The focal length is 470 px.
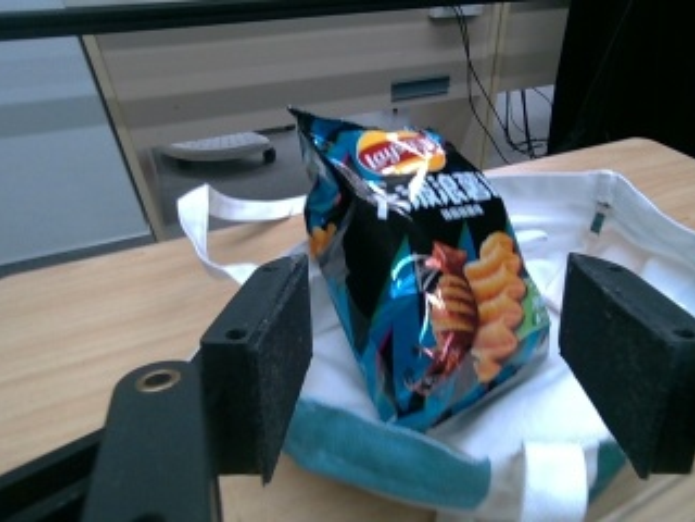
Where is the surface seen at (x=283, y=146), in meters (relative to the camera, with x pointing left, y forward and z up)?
(0.281, 2.139, 0.509)

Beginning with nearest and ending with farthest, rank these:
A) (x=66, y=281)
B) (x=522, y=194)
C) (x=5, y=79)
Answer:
1. (x=522, y=194)
2. (x=66, y=281)
3. (x=5, y=79)

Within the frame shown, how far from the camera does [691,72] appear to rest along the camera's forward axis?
1.272 meters

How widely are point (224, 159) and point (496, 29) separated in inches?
46.77

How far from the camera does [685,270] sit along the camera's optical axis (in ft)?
0.965

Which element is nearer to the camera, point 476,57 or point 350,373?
point 350,373

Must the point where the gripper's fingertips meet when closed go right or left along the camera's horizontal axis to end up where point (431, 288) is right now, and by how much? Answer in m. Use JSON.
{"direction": "right", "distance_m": 0.022}

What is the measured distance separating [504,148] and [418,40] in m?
0.623

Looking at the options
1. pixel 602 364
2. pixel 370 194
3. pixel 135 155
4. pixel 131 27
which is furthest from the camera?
pixel 135 155

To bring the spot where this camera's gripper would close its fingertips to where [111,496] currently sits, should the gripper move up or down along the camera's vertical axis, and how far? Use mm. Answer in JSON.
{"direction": "down", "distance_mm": 17}

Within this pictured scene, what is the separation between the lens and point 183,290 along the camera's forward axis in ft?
1.369

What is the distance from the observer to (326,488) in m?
0.269

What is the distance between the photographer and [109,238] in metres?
1.452

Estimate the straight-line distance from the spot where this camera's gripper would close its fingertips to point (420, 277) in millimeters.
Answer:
123

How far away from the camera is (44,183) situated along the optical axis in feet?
4.262

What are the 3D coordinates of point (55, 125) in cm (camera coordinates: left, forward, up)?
(71.9, 122.8, 33.6)

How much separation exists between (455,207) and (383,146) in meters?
0.064

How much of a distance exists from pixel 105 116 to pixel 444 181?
1230 millimetres

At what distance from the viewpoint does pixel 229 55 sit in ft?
4.283

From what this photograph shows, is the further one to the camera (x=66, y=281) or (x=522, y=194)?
(x=66, y=281)

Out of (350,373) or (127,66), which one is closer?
(350,373)

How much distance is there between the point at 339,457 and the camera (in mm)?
193

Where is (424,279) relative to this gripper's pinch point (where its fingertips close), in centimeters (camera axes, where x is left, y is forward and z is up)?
(-1.9, 12.1, -0.2)

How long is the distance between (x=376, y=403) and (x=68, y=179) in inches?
52.64

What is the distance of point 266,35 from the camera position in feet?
4.286

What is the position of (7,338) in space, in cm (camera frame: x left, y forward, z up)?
(25.8, 38.2, -5.9)

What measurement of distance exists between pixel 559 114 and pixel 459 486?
5.161 feet
